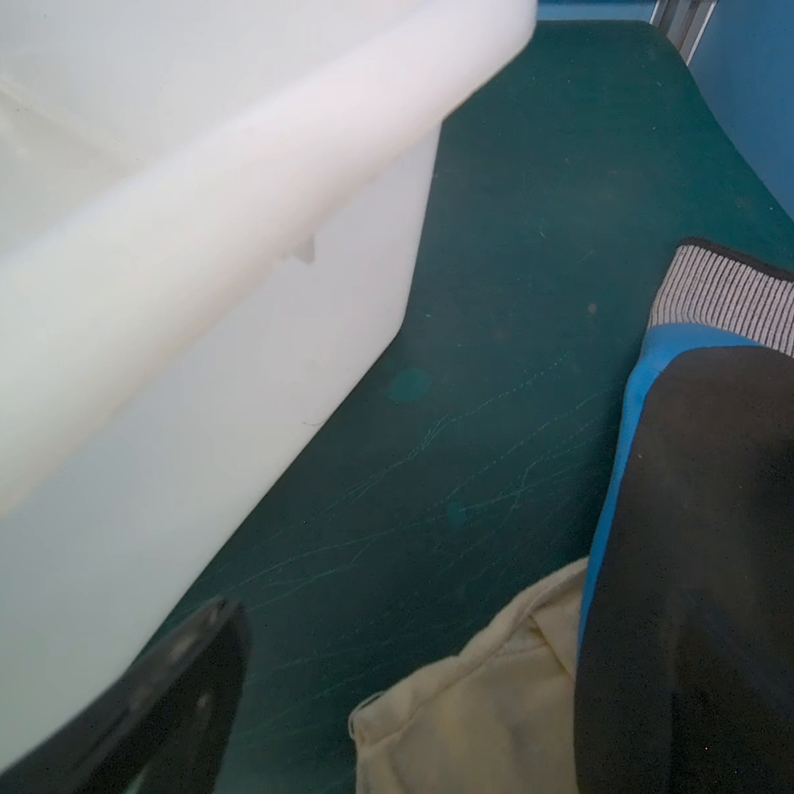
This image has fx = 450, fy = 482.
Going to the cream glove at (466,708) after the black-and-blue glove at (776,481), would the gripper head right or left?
Left.
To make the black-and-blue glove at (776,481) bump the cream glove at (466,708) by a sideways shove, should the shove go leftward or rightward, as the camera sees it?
Leftward.
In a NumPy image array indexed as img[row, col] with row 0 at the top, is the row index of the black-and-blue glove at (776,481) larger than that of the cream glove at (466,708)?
No.
